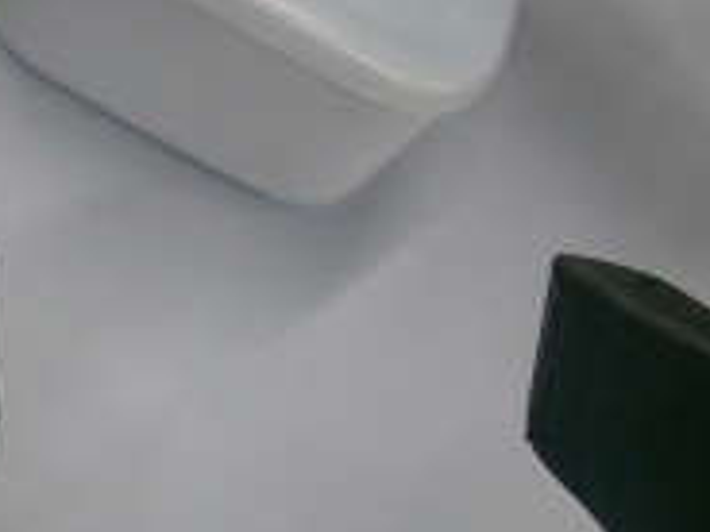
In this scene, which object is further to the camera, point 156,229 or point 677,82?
point 677,82

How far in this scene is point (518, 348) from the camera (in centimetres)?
26.5

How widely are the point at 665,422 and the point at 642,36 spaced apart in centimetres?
32.6

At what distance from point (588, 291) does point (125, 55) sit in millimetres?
136

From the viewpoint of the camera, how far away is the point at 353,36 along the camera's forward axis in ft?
0.603

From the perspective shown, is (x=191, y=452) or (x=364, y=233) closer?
(x=191, y=452)

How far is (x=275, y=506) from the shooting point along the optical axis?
19.7 cm

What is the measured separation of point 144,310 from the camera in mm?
202

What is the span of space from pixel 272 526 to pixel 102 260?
0.077 m

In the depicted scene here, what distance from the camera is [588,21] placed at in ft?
1.210

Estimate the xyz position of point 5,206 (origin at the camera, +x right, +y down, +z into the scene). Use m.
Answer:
(-0.085, -0.015, 0.194)

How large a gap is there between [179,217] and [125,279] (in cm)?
2.6

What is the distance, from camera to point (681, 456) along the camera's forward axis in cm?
8.9

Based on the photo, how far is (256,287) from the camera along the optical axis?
224 millimetres

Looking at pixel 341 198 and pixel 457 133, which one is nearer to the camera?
pixel 341 198

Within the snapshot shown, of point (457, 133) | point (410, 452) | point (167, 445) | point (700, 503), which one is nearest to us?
point (700, 503)

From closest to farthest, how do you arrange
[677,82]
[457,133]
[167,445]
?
[167,445] → [457,133] → [677,82]

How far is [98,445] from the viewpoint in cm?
18.0

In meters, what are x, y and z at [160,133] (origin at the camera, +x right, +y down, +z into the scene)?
(-0.052, -0.035, 0.218)

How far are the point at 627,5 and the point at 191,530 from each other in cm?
30.6

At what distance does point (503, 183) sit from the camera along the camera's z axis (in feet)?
0.968

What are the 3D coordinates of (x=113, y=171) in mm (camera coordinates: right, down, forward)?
(-64, -25, 216)

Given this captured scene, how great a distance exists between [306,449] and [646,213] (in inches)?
7.02
